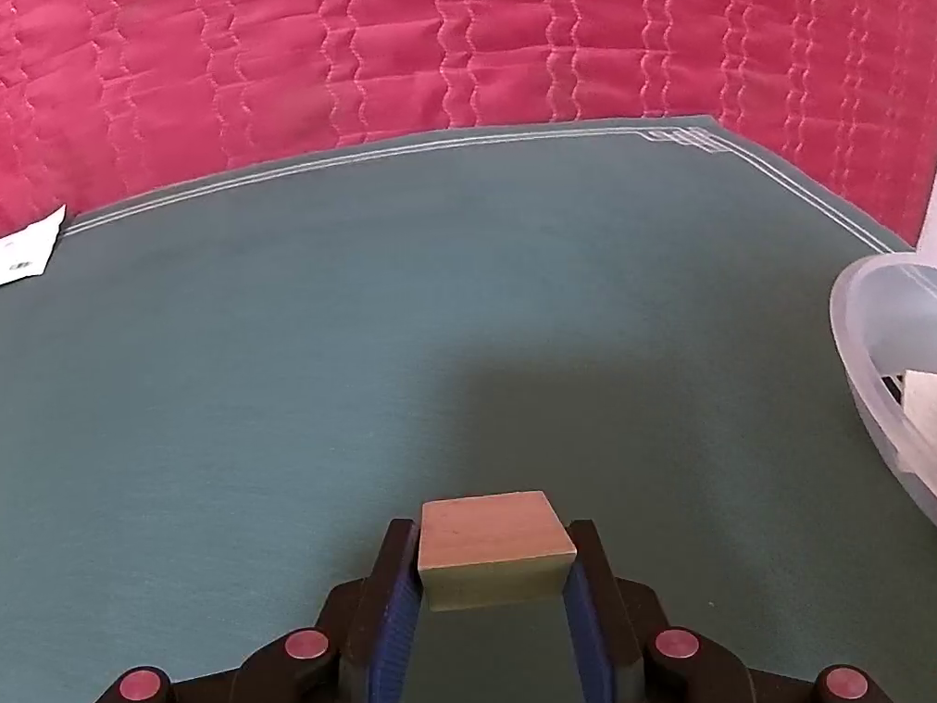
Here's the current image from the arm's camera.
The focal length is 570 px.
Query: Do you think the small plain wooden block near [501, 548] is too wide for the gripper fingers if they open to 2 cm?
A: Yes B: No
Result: A
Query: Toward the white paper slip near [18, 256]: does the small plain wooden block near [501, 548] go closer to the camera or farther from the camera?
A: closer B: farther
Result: B
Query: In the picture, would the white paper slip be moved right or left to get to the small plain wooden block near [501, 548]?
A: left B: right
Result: B
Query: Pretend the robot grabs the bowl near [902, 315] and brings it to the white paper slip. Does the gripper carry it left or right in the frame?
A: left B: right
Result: A
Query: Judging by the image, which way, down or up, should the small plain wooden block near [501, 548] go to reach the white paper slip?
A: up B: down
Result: A
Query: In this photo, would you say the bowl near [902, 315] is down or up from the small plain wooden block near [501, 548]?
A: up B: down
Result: A
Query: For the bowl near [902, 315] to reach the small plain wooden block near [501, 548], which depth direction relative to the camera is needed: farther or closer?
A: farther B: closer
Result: B
